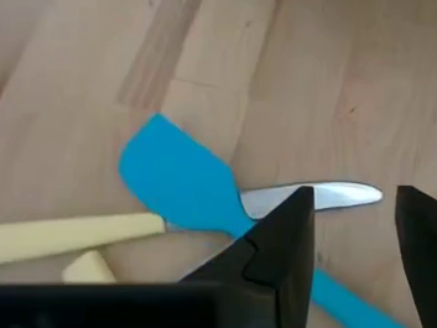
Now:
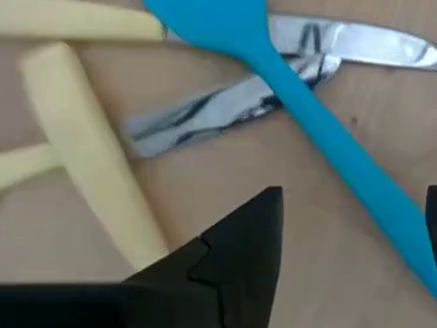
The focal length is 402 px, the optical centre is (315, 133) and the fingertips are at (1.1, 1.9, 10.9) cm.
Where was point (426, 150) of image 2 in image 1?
[379, 264]
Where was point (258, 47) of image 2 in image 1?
[234, 220]
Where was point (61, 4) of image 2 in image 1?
[87, 221]
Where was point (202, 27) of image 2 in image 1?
[192, 214]
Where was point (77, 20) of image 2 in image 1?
[101, 231]
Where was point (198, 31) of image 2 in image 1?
[189, 218]
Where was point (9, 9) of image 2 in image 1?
[52, 234]
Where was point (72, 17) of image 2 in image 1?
[96, 230]
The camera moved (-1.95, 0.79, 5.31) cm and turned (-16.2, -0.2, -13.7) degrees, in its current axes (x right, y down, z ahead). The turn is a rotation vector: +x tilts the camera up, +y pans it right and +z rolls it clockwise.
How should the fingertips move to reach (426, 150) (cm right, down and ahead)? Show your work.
In image 1: (379, 264)
Lens distortion: small
Without the rotation = (379, 264) rotated by (16.2, 0.2, 13.7) degrees = (359, 158)
Parallax in x = 359 - 426 = -67 px
Pixels from centre = 359 - 315 = 44 px
Depth = (focal length · move right - pixels from centre · move ahead) / parallax = (402 · (-1.95) - 44 · 5.31) / (-67) = (-783.9 - 233.64) / (-67) = -1017.54 / (-67) = 15.2 cm
Right of the camera = (x - centre x) · depth / focal length = (426 - 315) · 15.2 / 402 = 4.2 cm
Down from the camera = (y - centre y) · depth / focal length = (150 - 133) · 15.2 / 402 = 0.6 cm
From the fingertips = (right, down, depth) - fingertips = (4.2, 0.6, 15.2) - (1.1, 1.9, 10.9) = (3.1, -1.3, 4.3) cm
Between the fingers? no
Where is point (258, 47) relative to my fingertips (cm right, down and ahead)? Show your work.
In image 1: (234, 220)
Lens distortion: small
Without the rotation = (234, 220) rotated by (16.2, 0.2, 13.7) degrees = (232, 85)
Parallax in y = 85 - 47 = 38 px
Pixels from centre = 85 - 133 = -48 px
Depth = (focal length · move down - pixels from centre · move ahead) / parallax = (402 · 0.79 - (-48) · 5.31) / 38 = (317.58 - (-254.88)) / 38 = 572.46 / 38 = 15.1 cm
Right of the camera = (x - centre x) · depth / focal length = (258 - 315) · 15.1 / 402 = -2.1 cm
Down from the camera = (y - centre y) · depth / focal length = (47 - 133) · 15.1 / 402 = -3.2 cm
From the fingertips = (right, down, depth) - fingertips = (-2.1, -3.2, 15.1) - (1.1, 1.9, 10.9) = (-3.2, -5.1, 4.2) cm
Between the fingers? no
